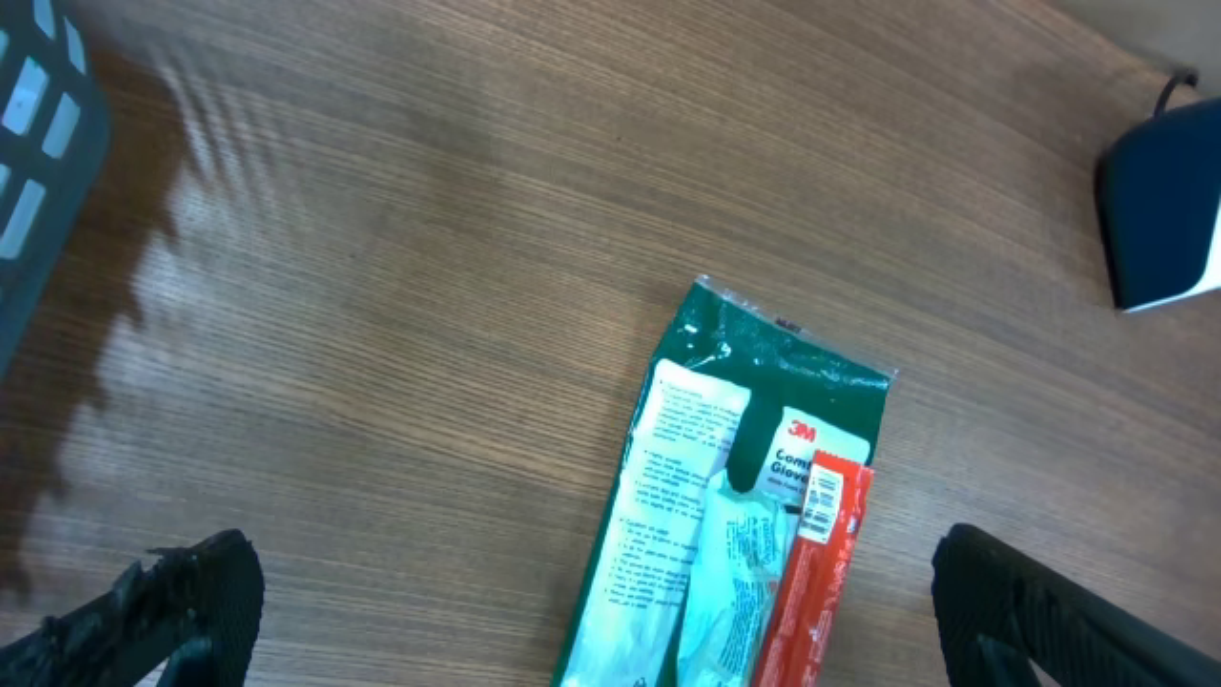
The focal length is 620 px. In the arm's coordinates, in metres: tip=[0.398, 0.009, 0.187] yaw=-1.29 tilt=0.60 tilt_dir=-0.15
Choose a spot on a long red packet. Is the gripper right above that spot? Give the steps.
Long red packet: at (842, 478)
Going straight down, the gripper lands at: (492, 450)
Gap right in the picture ≈ 0.179 m
Gap up in the picture ≈ -0.016 m
Picture right, in the arm's axes = (cos(yaw), sin(yaw)) = (cos(-1.29), sin(-1.29)) = (0.277, -0.961)
Picture up, in the arm's axes = (-sin(yaw), cos(yaw)) = (0.961, 0.277)
Move = gap right * picture right + gap up * picture up = 0.179 * (0.277, -0.961) + (-0.016) * (0.961, 0.277) = (0.034, -0.176) m
Target = tip + move = (0.398, 0.009) + (0.034, -0.176) = (0.432, -0.167) m
Length of the move = sqrt(0.034^2 + (-0.176)^2) = 0.179 m
Lined up (within 0.02 m)? 0.179 >= 0.02, so no
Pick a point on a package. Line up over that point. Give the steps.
Package: at (756, 399)
Going straight down, the gripper lands at: (492, 450)
Gap right in the picture ≈ 0.131 m
Gap up in the picture ≈ 0.025 m
Picture right, in the arm's axes = (cos(yaw), sin(yaw)) = (cos(-1.29), sin(-1.29)) = (0.277, -0.961)
Picture up, in the arm's axes = (-sin(yaw), cos(yaw)) = (0.961, 0.277)
Move = gap right * picture right + gap up * picture up = 0.131 * (0.277, -0.961) + 0.025 * (0.961, 0.277) = (0.060, -0.119) m
Target = tip + move = (0.398, 0.009) + (0.060, -0.119) = (0.458, -0.110) m
Length of the move = sqrt(0.060^2 + (-0.119)^2) = 0.133 m
Lined up before the move (within 0.02 m)? 0.133 >= 0.02, so no
